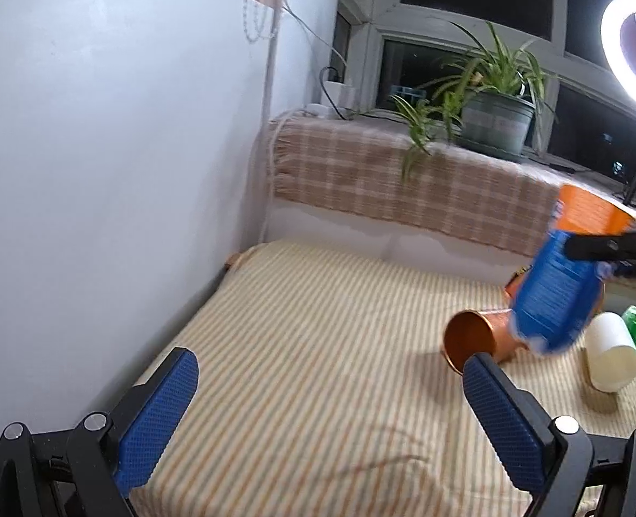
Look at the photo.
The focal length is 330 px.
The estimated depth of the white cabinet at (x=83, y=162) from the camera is 8.7 in.
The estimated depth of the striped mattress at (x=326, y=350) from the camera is 13.2 in.
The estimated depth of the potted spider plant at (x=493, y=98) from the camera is 18.0 in.
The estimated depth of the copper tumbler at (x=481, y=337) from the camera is 12.8 in.
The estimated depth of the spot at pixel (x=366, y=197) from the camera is 19.9 in.
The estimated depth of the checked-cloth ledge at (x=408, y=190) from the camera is 19.0 in.
